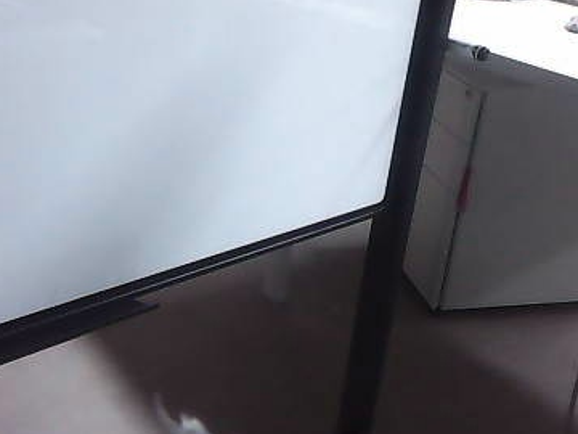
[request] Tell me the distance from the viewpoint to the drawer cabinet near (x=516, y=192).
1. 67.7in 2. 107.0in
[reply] 1
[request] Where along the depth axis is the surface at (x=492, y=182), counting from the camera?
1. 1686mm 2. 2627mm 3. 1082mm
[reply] 1
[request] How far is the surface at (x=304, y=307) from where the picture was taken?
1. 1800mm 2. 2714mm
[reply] 1
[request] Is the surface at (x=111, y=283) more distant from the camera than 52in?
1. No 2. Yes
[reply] 1
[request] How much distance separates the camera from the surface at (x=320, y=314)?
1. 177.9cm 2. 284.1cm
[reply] 1
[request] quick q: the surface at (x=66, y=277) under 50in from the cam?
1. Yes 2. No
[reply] 1
